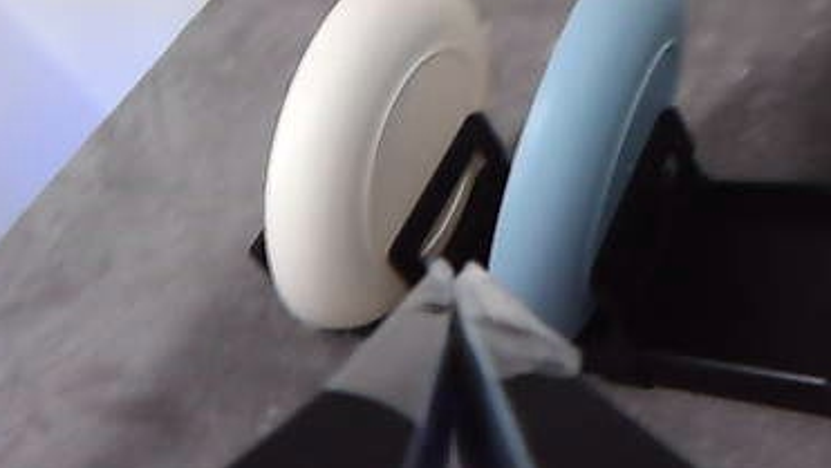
Distance from the fingertips to the blue plate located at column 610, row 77: 25.0 cm.
